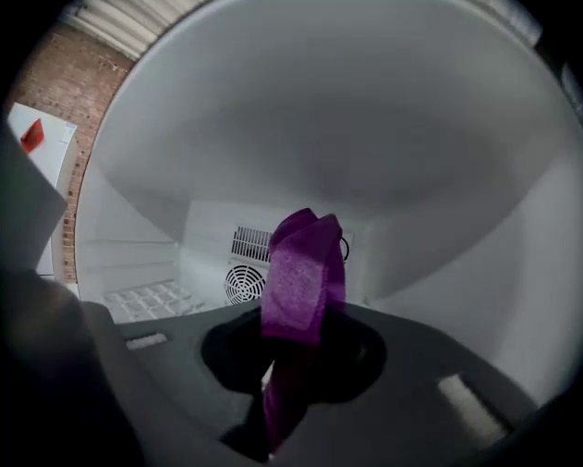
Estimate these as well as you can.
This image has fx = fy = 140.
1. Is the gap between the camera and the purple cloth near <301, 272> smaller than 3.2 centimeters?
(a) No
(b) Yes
(a) No
